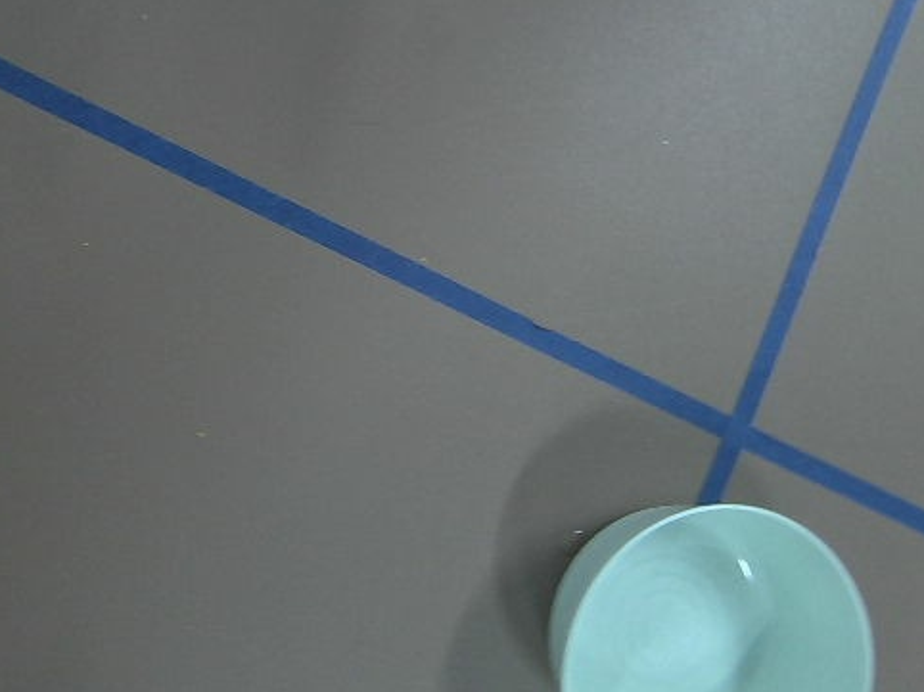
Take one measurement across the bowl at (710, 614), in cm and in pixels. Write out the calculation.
Real size: about 11.4 cm
Opposite edges: (551, 616), (867, 616)
Size in the image = 867 - 551 = 316 px
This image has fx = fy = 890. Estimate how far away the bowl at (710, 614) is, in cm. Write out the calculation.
Distance = focal length * real size / size in the image = 890 * 11.4 / 316 = 32.1 cm
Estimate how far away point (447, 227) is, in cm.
34.6
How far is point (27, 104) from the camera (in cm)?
32.1
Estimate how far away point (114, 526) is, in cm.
32.3
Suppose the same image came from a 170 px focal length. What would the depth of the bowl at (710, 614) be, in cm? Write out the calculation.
Distance = focal length * real size / size in the image = 170 * 11.4 / 316 = 6.1 cm
